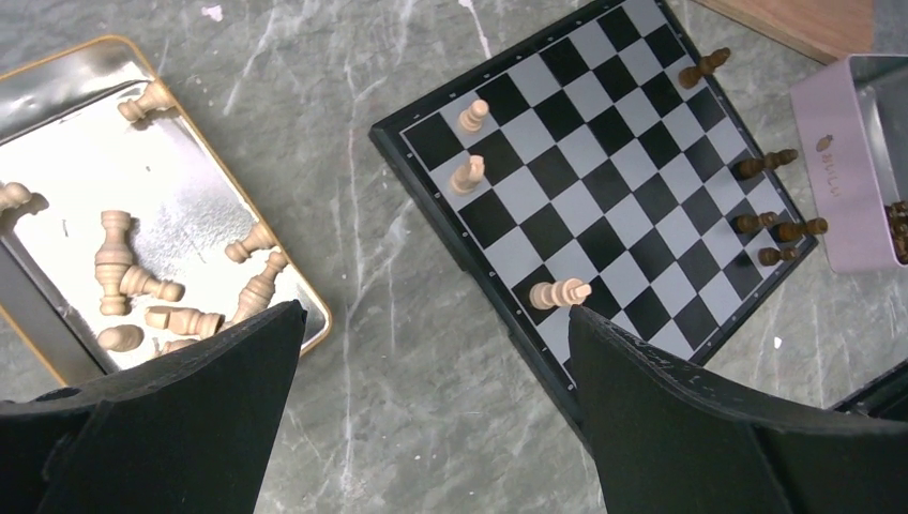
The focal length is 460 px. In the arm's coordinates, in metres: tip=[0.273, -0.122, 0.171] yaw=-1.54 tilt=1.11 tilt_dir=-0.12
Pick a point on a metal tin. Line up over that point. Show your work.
Metal tin: pixel (99, 163)
Going straight down, the gripper lands at: (371, 331)
Offset right in the image ≈ -0.162 m
Offset up in the image ≈ 0.092 m
Image right, in the arm's axes = (cos(yaw), sin(yaw)) = (cos(-1.54), sin(-1.54)) = (0.031, -1.000)
Image up, in the arm's axes = (-sin(yaw), cos(yaw)) = (1.000, 0.031)
Move = offset right × image right + offset up × image up = -0.162 × (0.031, -1.000) + 0.092 × (1.000, 0.031) = (0.087, 0.165) m
Goal = tip + move = (0.273, -0.122) + (0.087, 0.165) = (0.360, 0.043) m
Distance to move = √(0.087² + 0.165²) = 0.187 m
Lined up before moving (within 0.02 m)? 0.187 ≥ 0.02, so no
